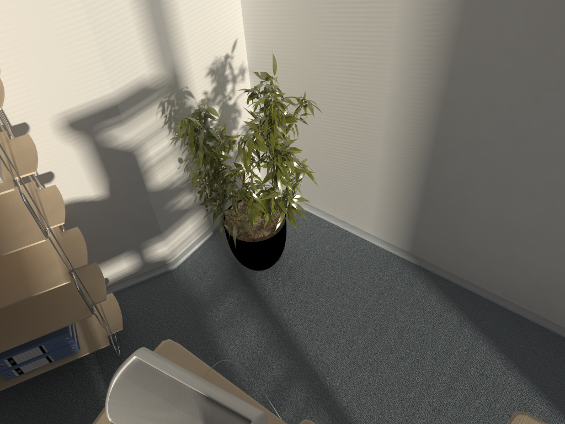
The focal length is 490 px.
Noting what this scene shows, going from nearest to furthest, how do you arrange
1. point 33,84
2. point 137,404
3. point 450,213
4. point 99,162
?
1. point 137,404
2. point 33,84
3. point 99,162
4. point 450,213

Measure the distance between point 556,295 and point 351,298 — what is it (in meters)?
0.95

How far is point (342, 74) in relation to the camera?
2.22 meters

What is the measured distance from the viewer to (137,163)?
222 centimetres

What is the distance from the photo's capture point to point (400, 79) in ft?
6.72

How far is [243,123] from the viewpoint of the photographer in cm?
275

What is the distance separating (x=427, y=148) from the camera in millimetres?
2179

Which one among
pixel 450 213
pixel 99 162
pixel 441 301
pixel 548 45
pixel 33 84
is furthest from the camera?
pixel 441 301

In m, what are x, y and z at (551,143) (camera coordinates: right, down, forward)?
(1.00, -0.25, 1.82)

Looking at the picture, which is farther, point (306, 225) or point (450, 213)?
point (306, 225)

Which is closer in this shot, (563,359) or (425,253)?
(563,359)

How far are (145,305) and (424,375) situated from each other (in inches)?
56.4

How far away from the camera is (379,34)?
1979 millimetres

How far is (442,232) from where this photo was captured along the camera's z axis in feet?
7.99

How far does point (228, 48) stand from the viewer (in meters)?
2.39

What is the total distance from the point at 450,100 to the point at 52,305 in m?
1.89

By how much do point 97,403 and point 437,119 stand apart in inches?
77.0

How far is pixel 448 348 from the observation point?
2316mm

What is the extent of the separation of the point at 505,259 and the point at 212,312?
4.78 feet

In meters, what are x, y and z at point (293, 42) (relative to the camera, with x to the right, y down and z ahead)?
(0.05, -0.79, 2.28)

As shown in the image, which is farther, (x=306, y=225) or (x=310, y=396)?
(x=306, y=225)

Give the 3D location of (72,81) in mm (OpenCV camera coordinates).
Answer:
(-795, -492, 1853)

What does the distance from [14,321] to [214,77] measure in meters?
1.42
